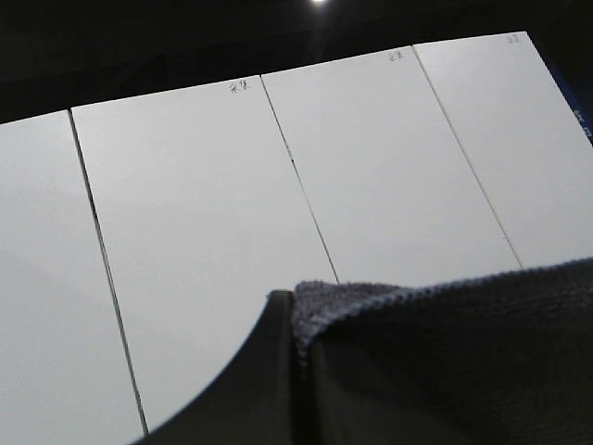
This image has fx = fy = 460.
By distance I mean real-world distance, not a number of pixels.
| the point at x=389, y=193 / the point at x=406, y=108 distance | 23.5 centimeters. |
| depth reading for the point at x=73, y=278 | 77.5 centimeters. |
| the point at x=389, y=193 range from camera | 98.3 centimeters. |
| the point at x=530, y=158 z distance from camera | 111.2 centimeters. |
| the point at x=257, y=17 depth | 281.6 centimeters. |
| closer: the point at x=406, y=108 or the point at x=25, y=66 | The point at x=406, y=108. |
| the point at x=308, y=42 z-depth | 294.7 centimeters. |
